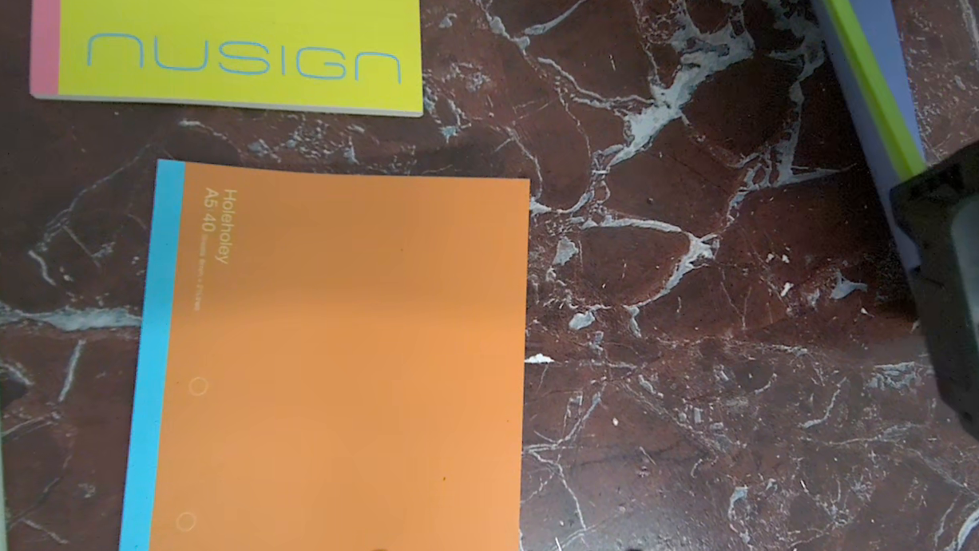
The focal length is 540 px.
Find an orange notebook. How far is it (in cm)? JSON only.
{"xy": [326, 399], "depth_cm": 21.4}
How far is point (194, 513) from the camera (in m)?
0.204
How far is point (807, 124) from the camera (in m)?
0.299
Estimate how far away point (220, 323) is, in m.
0.212
